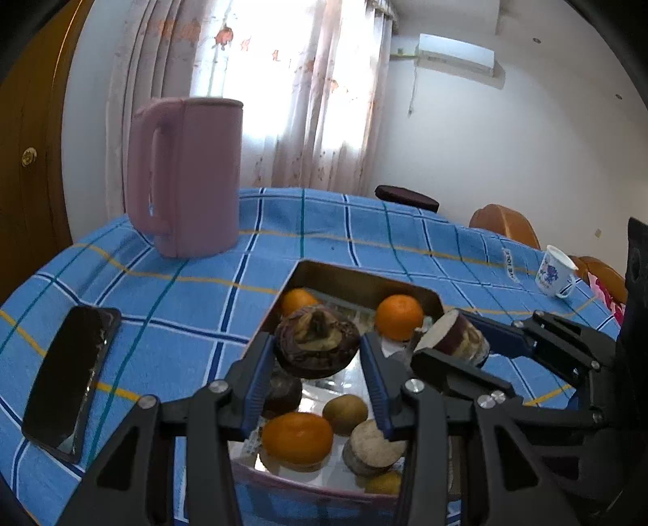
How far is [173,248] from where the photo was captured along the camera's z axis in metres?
0.288

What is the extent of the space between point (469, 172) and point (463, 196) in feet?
0.839

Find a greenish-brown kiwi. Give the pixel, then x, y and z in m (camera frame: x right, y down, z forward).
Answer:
[345, 414], at (0.017, 0.083, 0.133)

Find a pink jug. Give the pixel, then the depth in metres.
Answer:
(186, 174), 0.251 metres

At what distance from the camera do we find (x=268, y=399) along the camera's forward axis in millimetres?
135

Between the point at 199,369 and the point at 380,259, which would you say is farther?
the point at 380,259

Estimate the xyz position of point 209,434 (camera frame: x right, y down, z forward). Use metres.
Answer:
(-0.030, 0.044, 0.054)

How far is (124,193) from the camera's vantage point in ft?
1.963

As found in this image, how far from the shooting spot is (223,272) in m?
0.282

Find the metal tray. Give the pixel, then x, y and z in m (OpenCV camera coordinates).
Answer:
[361, 279], at (0.044, 0.003, 0.247)

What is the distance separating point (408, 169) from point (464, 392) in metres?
2.658

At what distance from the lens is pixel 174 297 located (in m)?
0.227

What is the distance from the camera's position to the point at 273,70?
908 millimetres

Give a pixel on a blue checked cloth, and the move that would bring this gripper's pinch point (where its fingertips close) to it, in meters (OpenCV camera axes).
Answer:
(182, 308), offset (-0.132, -0.004, 0.087)

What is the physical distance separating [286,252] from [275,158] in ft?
3.731

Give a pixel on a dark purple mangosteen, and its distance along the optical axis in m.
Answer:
(317, 342), 0.107 m

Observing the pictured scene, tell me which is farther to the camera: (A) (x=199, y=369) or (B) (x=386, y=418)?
(A) (x=199, y=369)

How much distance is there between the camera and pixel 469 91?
160.2cm

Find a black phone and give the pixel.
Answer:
(71, 378)

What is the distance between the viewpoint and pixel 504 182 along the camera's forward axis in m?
1.830

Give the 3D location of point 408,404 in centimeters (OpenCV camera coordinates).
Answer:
(3.1, 4.3, 7.0)

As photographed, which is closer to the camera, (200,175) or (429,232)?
(200,175)

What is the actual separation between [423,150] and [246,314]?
2.610 metres
